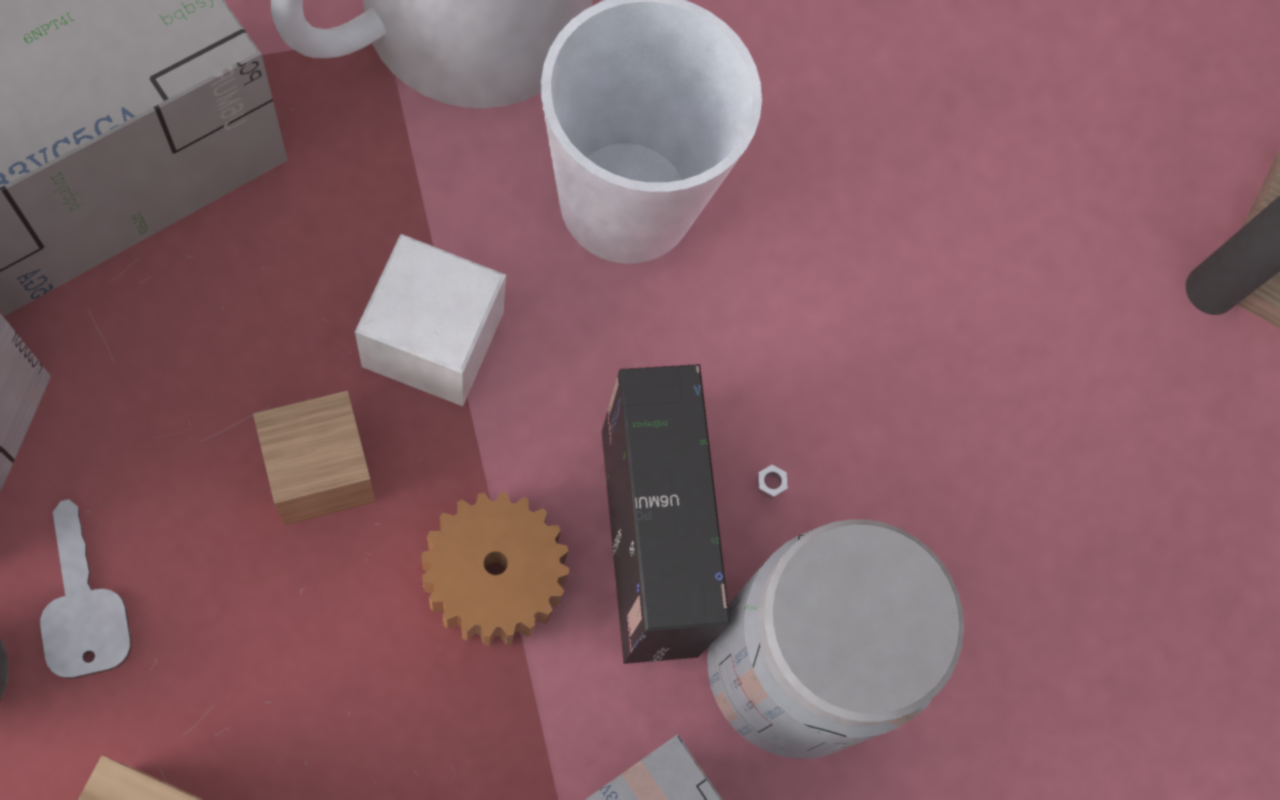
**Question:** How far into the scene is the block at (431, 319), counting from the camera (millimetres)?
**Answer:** ~498 mm.

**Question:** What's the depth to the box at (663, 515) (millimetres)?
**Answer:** ~454 mm.

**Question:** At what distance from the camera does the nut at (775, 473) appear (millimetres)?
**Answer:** ~529 mm.

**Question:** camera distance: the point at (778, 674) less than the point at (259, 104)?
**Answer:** Yes.

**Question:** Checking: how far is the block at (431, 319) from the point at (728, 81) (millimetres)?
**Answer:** ~123 mm.

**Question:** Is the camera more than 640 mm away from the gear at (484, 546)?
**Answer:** No.

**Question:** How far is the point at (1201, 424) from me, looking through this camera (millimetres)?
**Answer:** ~556 mm.

